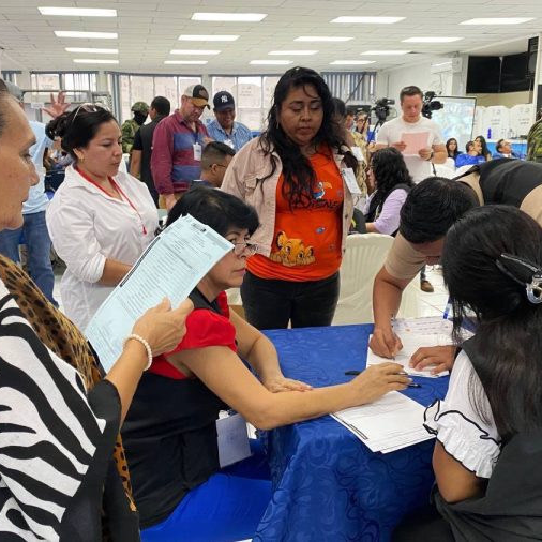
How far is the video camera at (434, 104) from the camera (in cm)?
623.4
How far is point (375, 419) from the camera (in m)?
1.122
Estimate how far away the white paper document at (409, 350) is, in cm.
150.5
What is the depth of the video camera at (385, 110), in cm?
627.3
